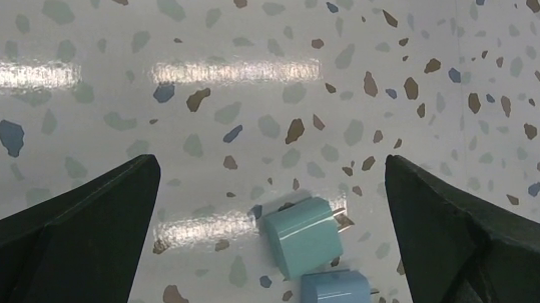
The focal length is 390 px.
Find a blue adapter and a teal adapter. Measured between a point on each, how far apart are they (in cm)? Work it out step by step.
Blue adapter: pixel (334, 302), depth ≈ 26.4 cm
Teal adapter: pixel (304, 235), depth ≈ 25.7 cm
Offset in the image plane ≈ 5.3 cm
Depth offset = 26.4 - 25.7 = 0.7 cm
Total distance = √(offset in the image plane² + depth offset²) = √(5.3² + 0.7²) = 5.3 cm
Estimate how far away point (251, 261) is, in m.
0.270
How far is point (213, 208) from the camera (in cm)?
26.3
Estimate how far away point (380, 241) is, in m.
0.310
